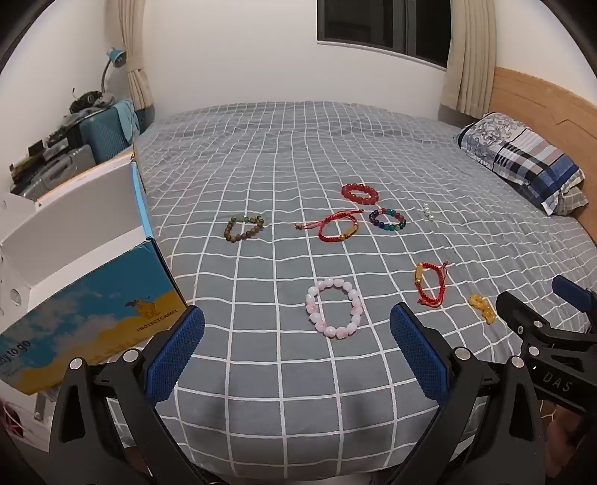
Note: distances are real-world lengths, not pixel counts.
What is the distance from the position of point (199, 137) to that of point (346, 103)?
76.5 centimetres

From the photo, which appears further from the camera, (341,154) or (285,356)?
(341,154)

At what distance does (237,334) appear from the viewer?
215 mm

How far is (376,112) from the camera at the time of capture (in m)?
0.987

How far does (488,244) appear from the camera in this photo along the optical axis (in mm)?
326

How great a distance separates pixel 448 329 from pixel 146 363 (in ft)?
0.889

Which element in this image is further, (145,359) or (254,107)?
(254,107)

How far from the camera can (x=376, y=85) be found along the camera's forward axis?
3.221ft

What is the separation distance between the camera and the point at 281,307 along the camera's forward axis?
24.5 cm

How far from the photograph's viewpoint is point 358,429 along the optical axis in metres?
0.143

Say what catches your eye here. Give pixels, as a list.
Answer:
- multicolour bead bracelet (387, 219)
- patterned pillow (522, 160)
- pink bead bracelet (334, 308)
- brown bead bracelet (243, 227)
- yellow bead bracelet (482, 308)
- lamp (114, 59)

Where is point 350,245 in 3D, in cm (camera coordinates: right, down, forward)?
(7.5, 0.0, 31.9)

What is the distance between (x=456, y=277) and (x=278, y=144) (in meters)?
0.663

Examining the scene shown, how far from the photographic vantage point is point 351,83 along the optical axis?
984mm

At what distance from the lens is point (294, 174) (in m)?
0.511

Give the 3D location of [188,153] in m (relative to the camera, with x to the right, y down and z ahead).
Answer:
(-0.368, -0.311, 0.673)

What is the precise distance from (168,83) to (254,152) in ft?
2.936
